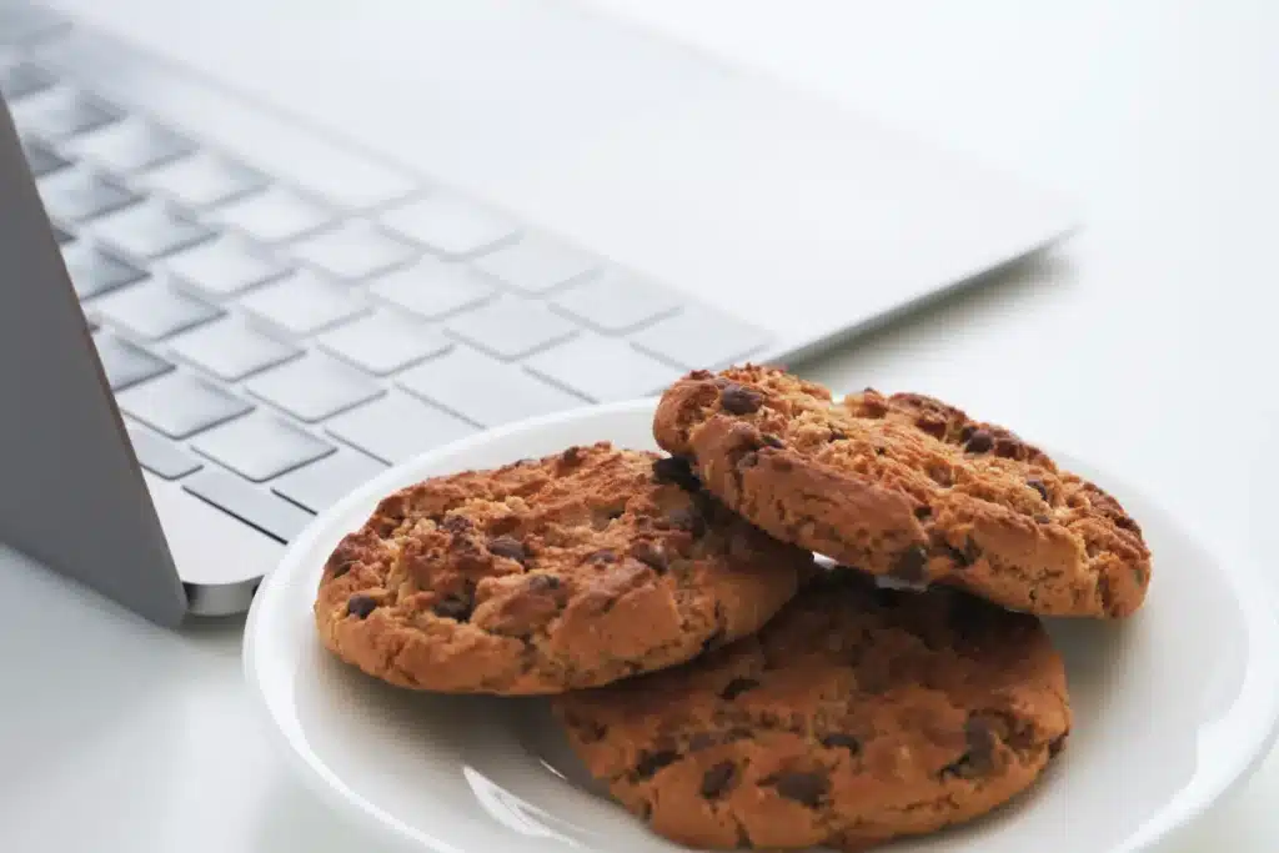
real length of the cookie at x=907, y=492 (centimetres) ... 6.7
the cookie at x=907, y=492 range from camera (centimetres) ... 38.2
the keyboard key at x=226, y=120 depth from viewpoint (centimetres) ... 59.0
